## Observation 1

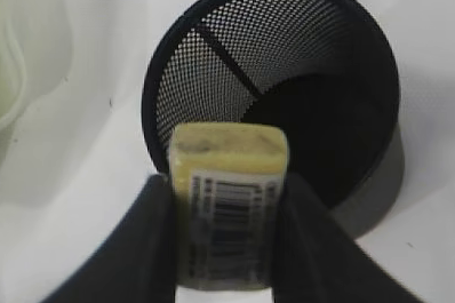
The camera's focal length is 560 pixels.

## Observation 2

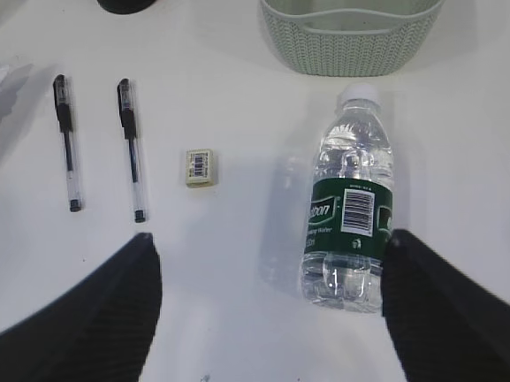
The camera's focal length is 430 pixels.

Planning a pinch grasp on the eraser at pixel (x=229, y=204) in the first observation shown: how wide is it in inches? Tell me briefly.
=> Maybe 0.7 inches.
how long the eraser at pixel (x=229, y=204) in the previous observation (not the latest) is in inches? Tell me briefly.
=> Around 1.3 inches, longest side.
